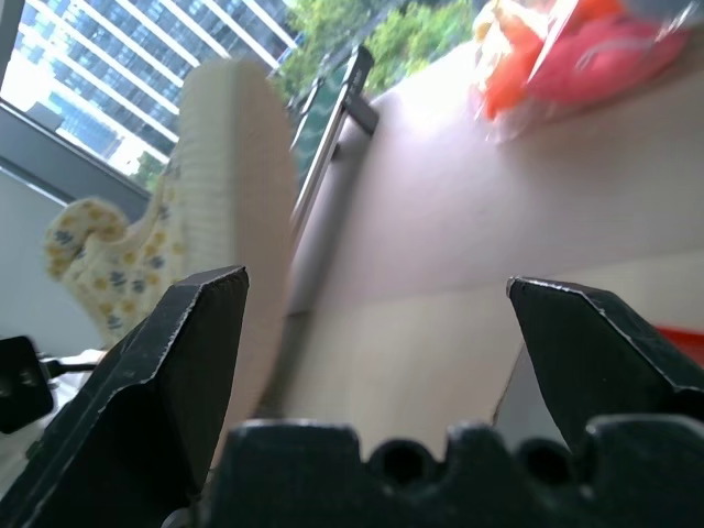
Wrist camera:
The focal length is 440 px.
**Question:** Please identify which of the spot at pixel (x=413, y=224) and the spot at pixel (x=611, y=352) is nearest the camera.
Options: the spot at pixel (x=413, y=224) | the spot at pixel (x=611, y=352)
**Answer:** the spot at pixel (x=611, y=352)

**Question:** From the camera's point of view, which is nearer: the spot at pixel (x=230, y=279) or the spot at pixel (x=506, y=113)?
Options: the spot at pixel (x=506, y=113) | the spot at pixel (x=230, y=279)
**Answer:** the spot at pixel (x=230, y=279)

**Question:** Depth order question: does the spot at pixel (x=304, y=360) come after the spot at pixel (x=189, y=482) going away from the camera?
Options: Yes | No
**Answer:** Yes

**Question:** Need depth of the spot at pixel (x=158, y=512) from the camera.
Options: 3.7 centimetres | 6.2 centimetres
**Answer:** 6.2 centimetres

**Question:** How far is the spot at pixel (x=413, y=224) from the spot at pixel (x=304, y=360)?
Options: 16.9 centimetres | 81.2 centimetres | 48.2 centimetres | 28.6 centimetres
**Answer:** 16.9 centimetres

